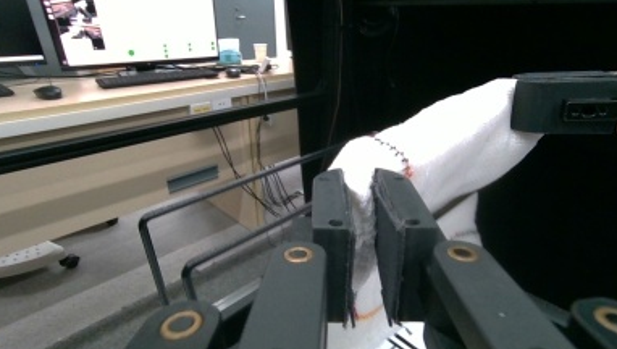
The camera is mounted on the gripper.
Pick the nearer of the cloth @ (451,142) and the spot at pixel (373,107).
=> The closer one is the cloth @ (451,142).
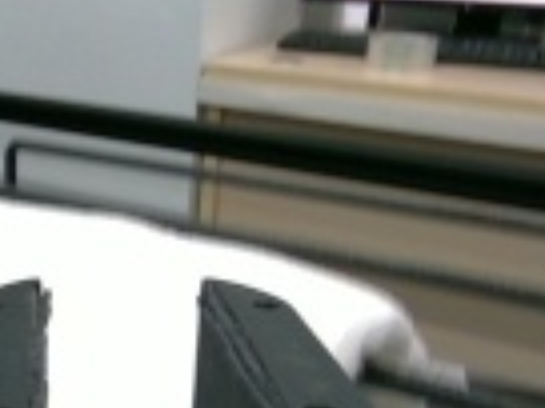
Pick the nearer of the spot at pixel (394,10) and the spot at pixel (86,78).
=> The closer one is the spot at pixel (86,78).
